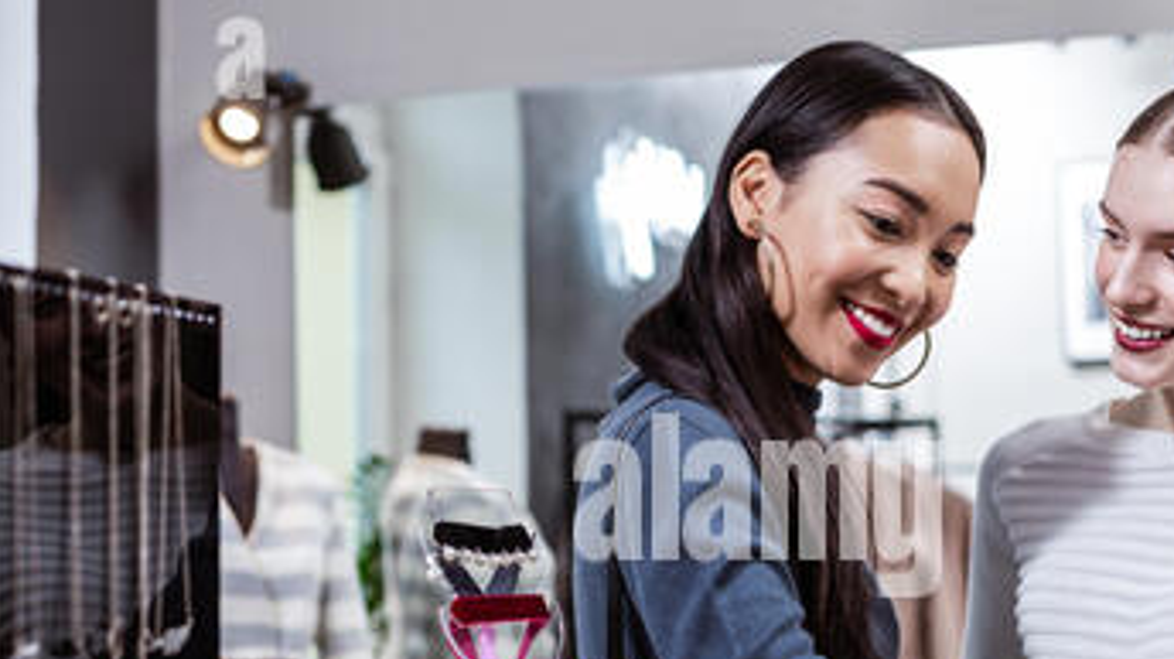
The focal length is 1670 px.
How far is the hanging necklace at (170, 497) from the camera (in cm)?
107.8
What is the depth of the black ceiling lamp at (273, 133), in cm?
259.0
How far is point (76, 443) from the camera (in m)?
1.025
